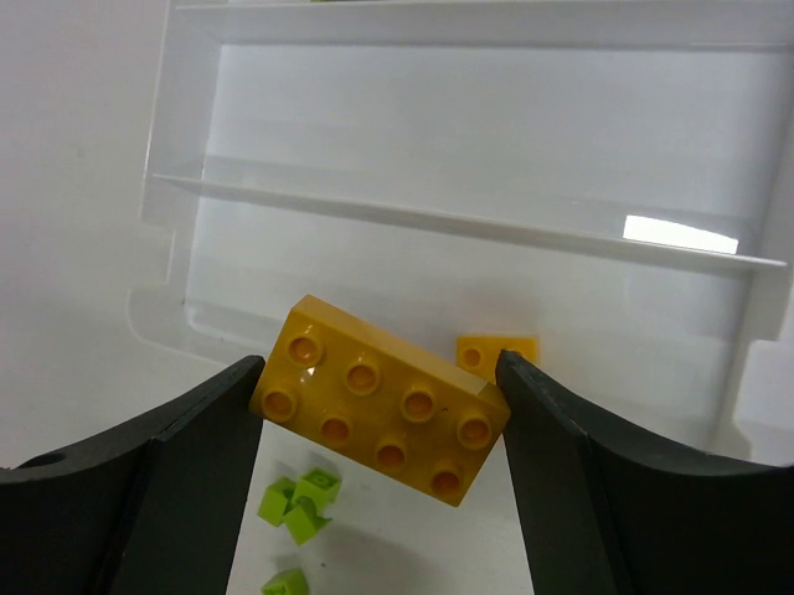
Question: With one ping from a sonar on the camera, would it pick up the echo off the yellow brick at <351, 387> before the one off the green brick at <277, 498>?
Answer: yes

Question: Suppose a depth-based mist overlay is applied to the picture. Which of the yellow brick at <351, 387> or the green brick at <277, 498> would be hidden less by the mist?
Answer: the yellow brick

